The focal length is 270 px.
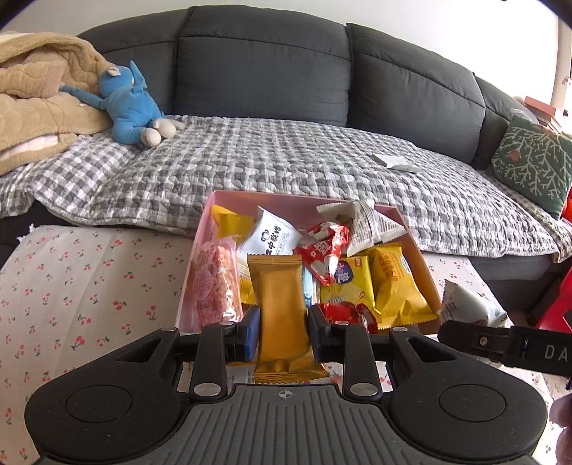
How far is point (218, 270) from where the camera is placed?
0.215 metres

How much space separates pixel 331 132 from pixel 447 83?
567mm

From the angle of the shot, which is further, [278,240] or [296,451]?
[278,240]

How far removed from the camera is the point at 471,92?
74.7cm

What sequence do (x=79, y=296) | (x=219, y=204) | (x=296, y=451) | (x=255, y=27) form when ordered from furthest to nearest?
(x=255, y=27), (x=219, y=204), (x=79, y=296), (x=296, y=451)

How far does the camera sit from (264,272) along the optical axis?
0.507 ft

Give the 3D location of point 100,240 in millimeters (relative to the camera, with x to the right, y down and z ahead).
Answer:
(-266, -10, 314)

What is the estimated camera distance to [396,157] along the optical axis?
530 millimetres

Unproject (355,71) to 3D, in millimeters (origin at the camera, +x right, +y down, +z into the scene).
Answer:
(233, -593, 738)

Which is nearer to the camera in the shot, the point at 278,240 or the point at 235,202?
the point at 278,240

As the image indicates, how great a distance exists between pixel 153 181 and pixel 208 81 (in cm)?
49.5

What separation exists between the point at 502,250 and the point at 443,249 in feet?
0.581

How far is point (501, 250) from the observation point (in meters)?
0.410

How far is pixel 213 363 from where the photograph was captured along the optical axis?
0.236ft

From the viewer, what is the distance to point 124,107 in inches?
19.57

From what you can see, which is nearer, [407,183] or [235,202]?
[235,202]

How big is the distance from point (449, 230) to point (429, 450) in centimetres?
44.5

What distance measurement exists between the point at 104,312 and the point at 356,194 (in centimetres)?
36.9

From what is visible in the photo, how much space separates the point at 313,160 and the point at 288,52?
1.673 feet

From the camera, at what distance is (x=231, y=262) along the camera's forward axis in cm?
22.9

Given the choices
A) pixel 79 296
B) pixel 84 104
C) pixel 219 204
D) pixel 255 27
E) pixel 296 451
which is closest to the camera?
pixel 296 451

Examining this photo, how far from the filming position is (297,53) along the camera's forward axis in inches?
26.72

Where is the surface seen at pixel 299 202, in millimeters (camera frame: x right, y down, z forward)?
(16, -56, 334)
